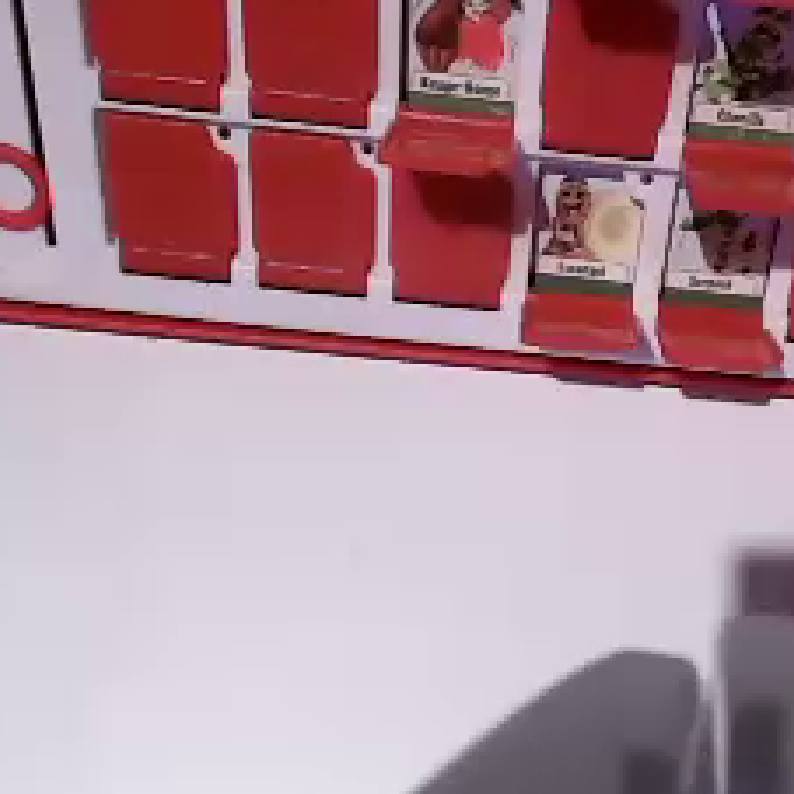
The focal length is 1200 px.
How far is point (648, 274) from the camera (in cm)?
29.4
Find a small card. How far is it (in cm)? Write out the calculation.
Pixel: (463, 15)
Edge pixels: (408, 36), (520, 40)
Size in the image = √((520 - 408)² + (40 - 36)²) = 112 px
True size ≈ 2.5 cm
Distance = focal length · true size / size in the image = 1200 · 2.5 / 112 = 26.8 cm
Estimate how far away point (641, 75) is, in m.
0.268
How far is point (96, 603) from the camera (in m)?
0.291
